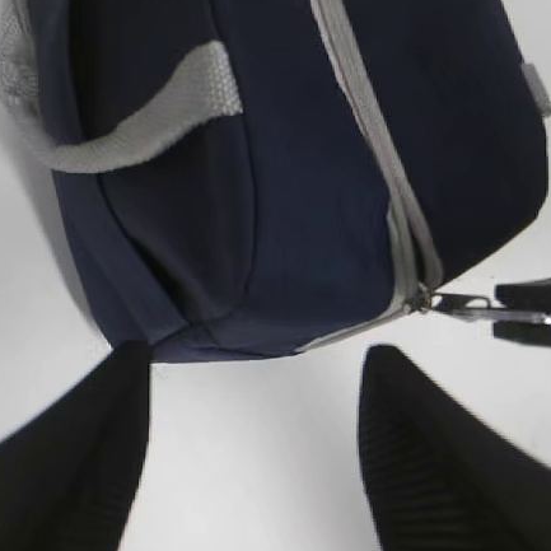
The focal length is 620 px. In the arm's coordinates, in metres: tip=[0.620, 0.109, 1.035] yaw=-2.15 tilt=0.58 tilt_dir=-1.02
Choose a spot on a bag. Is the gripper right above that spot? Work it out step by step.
Bag: at (339, 204)
Spot straight below the gripper: (131, 354)
Gap right in the image ≈ 0.040 m
Gap up in the image ≈ 0.052 m
Image right, in the arm's axes = (cos(yaw), sin(yaw)) = (cos(-2.15), sin(-2.15)) = (-0.547, -0.837)
Image up, in the arm's axes = (-sin(yaw), cos(yaw)) = (0.837, -0.547)
Move = gap right × image right + gap up × image up = 0.040 × (-0.547, -0.837) + 0.052 × (0.837, -0.547) = (0.022, -0.062) m
New position = tip + move = (0.620, 0.109) + (0.022, -0.062) = (0.642, 0.047) m
Distance to move = √(0.022² + (-0.062)²) = 0.066 m
Lined up (within 0.02 m)? 0.066 ≥ 0.02, so no
